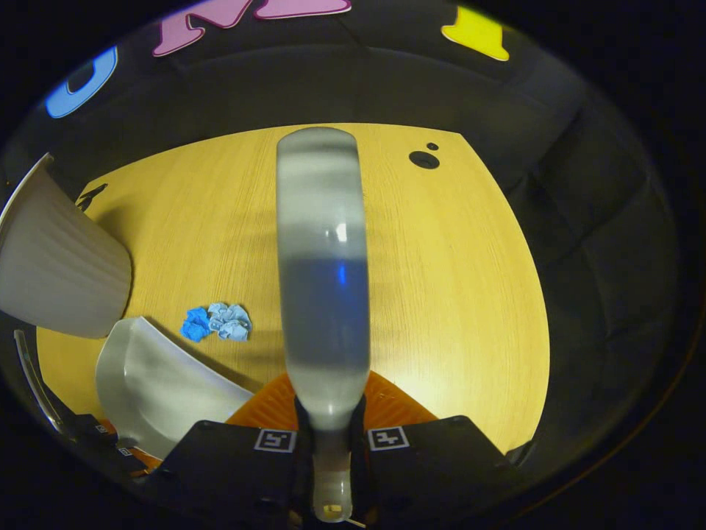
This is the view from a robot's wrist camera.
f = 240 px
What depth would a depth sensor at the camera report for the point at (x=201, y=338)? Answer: About 0.208 metres
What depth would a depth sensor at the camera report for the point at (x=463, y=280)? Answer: About 0.268 metres
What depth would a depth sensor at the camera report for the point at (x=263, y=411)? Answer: About 0.072 metres
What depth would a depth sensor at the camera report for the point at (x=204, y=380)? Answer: About 0.184 metres
